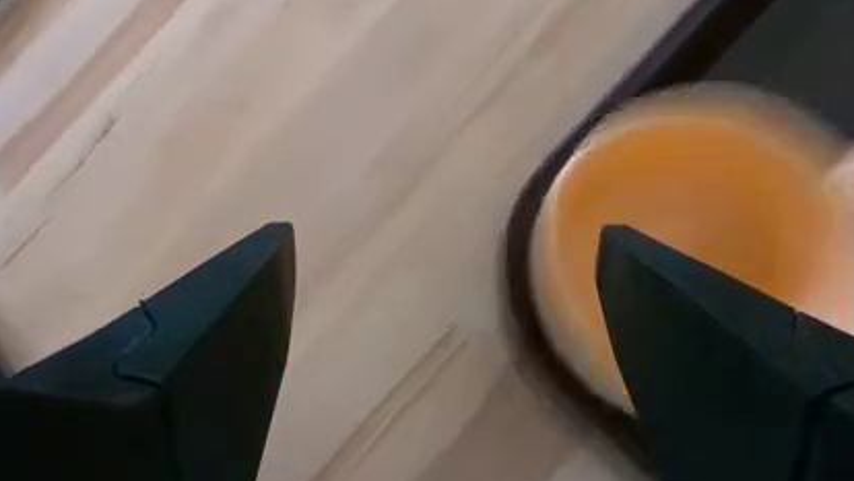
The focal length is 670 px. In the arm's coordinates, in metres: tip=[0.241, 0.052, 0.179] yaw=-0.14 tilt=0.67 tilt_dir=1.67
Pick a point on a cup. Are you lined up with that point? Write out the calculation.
Cup: pixel (710, 168)
Where the gripper would land if lowered straight down: (504, 314)
Offset right in the picture ~ 0.065 m
Offset up in the picture ~ 0.037 m
Picture right, in the arm's axes = (cos(yaw), sin(yaw)) = (cos(-0.14), sin(-0.14)) = (0.990, -0.140)
Picture up, in the arm's axes = (-sin(yaw), cos(yaw)) = (0.140, 0.990)
Move = offset right * picture right + offset up * picture up = 0.065 * (0.990, -0.140) + 0.037 * (0.140, 0.990) = (0.070, 0.028) m
New position = tip + move = (0.241, 0.052) + (0.070, 0.028) = (0.311, 0.080) m
Distance to move = sqrt(0.070**2 + 0.028**2) = 0.075 m
Lined up (within 0.02 m)? 0.075 >= 0.02, so no
